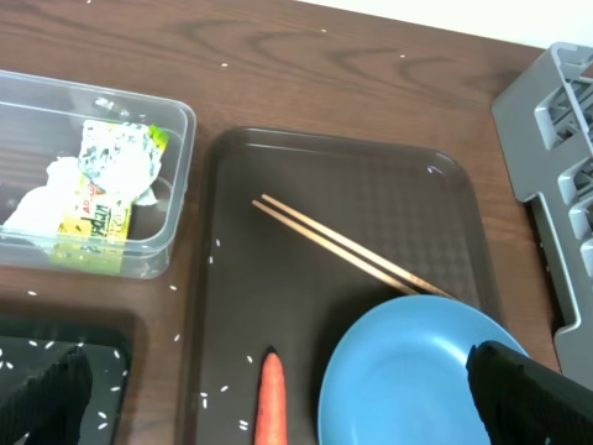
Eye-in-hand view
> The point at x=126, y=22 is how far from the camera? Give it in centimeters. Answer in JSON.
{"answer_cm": 48.1}
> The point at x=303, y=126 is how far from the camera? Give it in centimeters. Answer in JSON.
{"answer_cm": 46.8}
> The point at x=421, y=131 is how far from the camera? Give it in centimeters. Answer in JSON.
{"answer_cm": 50.6}
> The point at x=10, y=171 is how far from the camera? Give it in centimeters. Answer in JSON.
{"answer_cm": 36.3}
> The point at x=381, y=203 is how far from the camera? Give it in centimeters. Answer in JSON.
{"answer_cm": 43.9}
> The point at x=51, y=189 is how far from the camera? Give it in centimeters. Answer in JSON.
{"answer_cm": 33.3}
